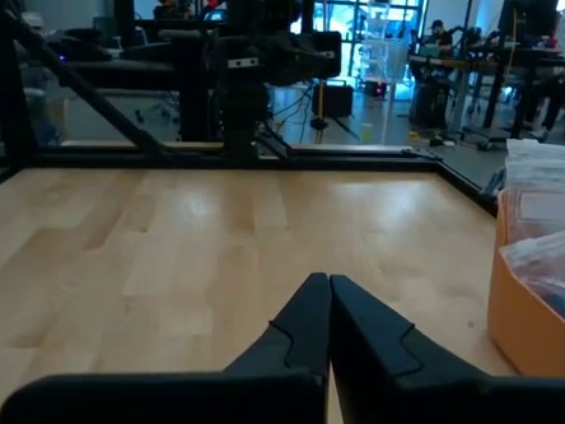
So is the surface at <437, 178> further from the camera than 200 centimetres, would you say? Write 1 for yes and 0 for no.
0

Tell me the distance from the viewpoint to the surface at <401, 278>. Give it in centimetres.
Roughly 42.2 centimetres from the viewpoint.

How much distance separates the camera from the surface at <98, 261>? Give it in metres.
I'd say 0.431 metres.

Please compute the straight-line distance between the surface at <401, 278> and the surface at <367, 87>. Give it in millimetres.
Best guess: 4460 millimetres.

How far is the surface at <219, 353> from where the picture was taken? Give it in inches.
12.3 inches from the camera.

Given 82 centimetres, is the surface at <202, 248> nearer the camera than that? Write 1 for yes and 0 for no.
1

